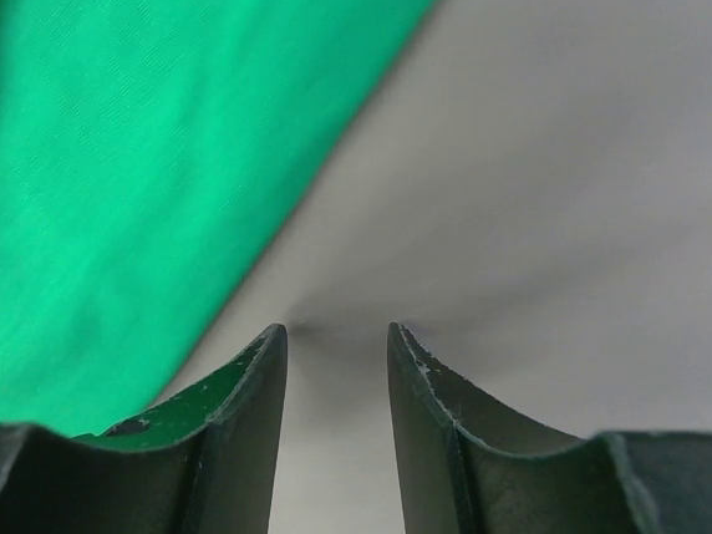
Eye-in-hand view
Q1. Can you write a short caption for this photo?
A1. A robot's gripper is held open above a pale surface with bright green fabric on the left.

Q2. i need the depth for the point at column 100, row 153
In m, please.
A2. 0.130

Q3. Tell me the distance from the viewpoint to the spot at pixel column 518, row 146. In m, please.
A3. 0.134

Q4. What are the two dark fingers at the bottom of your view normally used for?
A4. They are normally used for gripping and holding objects.

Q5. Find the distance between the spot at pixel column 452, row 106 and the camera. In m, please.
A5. 0.130

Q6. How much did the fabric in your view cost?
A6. I can't tell what the fabric cost from a photo.

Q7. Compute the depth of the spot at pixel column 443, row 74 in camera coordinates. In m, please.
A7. 0.128

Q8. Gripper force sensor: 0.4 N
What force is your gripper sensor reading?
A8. 0.4 N

